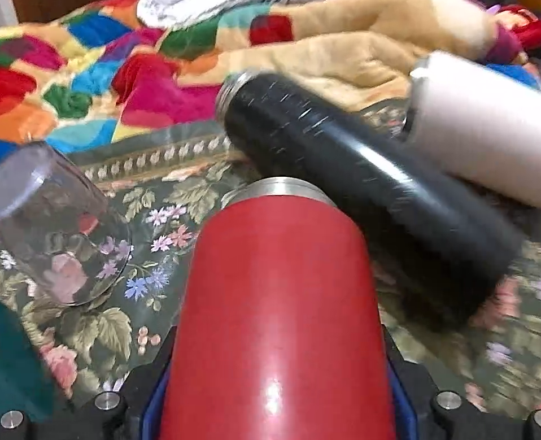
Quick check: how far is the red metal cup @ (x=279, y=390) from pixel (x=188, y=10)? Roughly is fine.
The distance is about 0.84 meters.
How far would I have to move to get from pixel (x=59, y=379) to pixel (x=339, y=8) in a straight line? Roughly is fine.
About 0.67 meters, straight-line.
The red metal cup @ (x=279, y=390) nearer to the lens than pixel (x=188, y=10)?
Yes.
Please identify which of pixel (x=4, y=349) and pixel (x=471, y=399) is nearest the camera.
Pixel (x=4, y=349).
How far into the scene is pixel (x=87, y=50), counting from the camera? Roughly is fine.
Depth: 0.64 meters.
